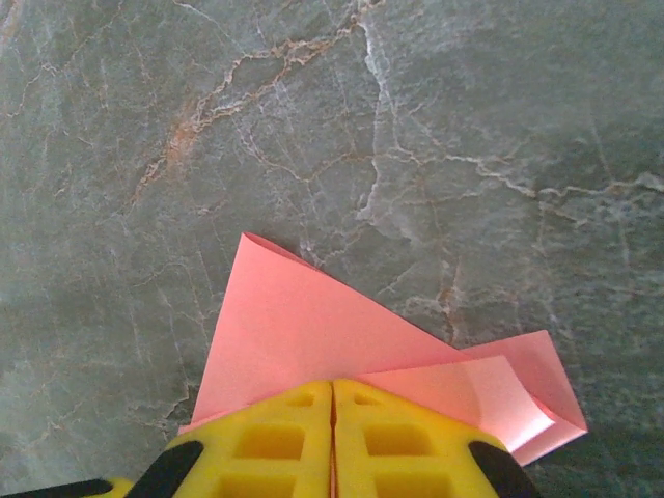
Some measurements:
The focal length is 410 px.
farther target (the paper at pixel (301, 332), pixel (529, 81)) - The paper at pixel (301, 332)
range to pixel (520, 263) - 7.0 cm
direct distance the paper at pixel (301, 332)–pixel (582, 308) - 5.8 cm
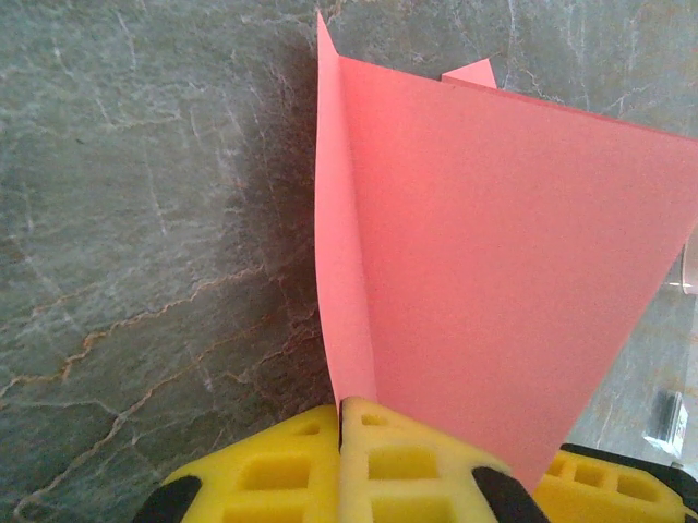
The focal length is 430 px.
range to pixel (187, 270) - 8.3 cm
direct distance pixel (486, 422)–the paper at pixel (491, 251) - 4.4 cm
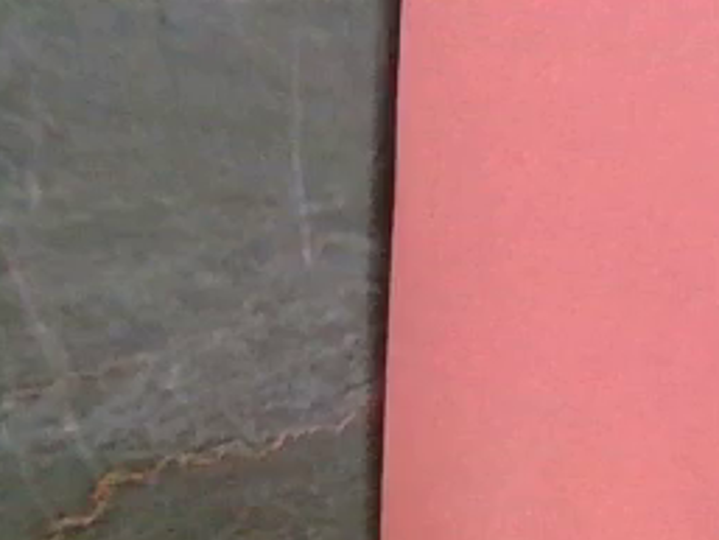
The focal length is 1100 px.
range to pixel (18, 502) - 7.8 cm
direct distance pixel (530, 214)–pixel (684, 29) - 2.5 cm
